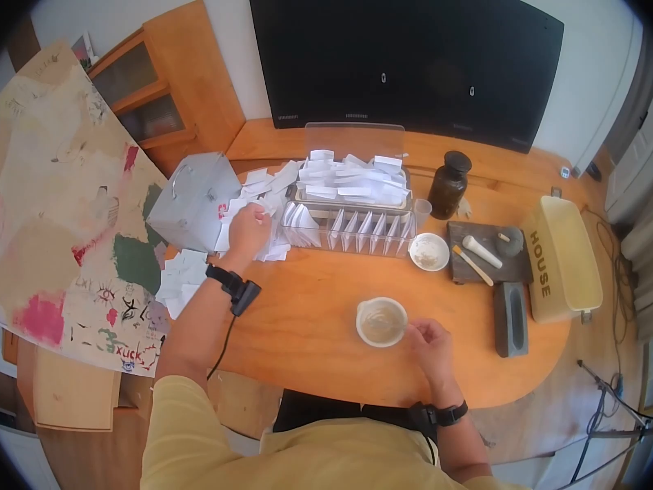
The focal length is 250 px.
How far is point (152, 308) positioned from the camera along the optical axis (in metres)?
1.036

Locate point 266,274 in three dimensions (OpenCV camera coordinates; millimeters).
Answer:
(-137, 68, 559)

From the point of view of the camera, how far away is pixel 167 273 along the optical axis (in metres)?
0.577

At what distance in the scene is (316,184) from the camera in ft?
1.763

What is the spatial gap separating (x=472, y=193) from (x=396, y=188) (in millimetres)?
410

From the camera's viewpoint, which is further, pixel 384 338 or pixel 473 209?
pixel 473 209

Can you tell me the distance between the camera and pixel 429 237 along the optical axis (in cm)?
55.4

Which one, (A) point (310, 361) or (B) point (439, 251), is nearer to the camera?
(A) point (310, 361)

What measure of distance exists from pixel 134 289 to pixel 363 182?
1.149 meters

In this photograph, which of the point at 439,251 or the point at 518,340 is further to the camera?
the point at 439,251

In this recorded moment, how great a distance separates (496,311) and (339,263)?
0.379 metres

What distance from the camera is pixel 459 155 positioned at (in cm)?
45.5

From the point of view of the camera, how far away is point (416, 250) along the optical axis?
55.2 cm

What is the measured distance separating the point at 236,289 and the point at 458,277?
441 mm

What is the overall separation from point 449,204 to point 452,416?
44.3cm

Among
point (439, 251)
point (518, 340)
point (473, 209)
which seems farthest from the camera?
point (473, 209)

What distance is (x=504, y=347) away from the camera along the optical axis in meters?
0.390

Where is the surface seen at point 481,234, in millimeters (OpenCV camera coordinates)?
(365, -27, 512)

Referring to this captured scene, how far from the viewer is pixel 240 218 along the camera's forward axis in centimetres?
44.2

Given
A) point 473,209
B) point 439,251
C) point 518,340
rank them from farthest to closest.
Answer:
point 473,209
point 439,251
point 518,340

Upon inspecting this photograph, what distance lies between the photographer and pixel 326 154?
591mm

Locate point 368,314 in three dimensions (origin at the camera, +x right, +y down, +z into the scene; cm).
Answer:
(8.3, 14.0, 48.7)

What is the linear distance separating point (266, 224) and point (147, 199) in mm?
959
